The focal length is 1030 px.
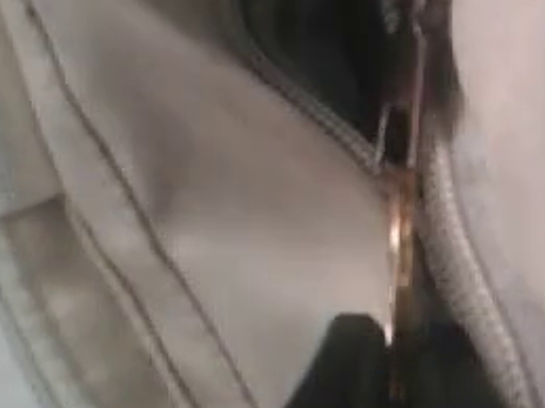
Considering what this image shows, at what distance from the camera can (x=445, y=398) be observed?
0.097m

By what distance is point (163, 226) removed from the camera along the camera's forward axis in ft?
0.449

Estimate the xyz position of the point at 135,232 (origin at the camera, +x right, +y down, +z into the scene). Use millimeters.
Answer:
(-17, 3, 136)

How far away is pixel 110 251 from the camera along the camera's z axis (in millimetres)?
137

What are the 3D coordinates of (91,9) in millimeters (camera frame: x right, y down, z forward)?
(-22, -24, 129)

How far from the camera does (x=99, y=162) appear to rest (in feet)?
0.432

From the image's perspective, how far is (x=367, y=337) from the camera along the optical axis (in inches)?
4.36

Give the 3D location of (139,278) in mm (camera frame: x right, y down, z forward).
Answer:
(-17, 9, 138)

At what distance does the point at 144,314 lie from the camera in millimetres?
140

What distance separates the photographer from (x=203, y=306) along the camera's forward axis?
0.459ft

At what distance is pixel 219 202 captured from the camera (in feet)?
0.466

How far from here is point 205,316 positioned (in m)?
0.140
